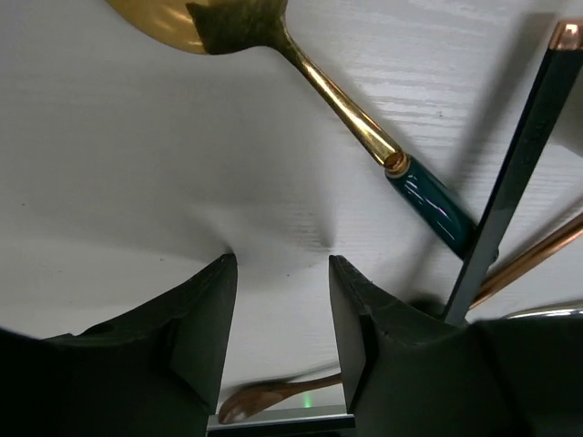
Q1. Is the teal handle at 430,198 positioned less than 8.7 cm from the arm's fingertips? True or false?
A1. True

